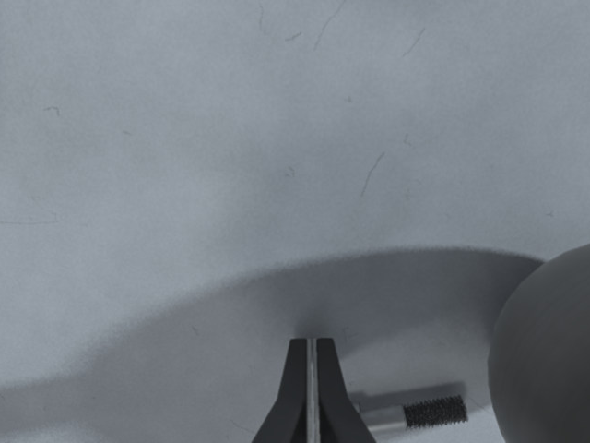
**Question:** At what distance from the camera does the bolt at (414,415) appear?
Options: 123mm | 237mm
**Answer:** 123mm

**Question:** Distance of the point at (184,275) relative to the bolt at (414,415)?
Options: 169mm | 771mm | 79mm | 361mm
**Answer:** 79mm

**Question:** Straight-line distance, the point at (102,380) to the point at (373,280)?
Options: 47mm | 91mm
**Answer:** 91mm

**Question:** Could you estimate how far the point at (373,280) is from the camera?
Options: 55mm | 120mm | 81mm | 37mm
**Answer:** 120mm

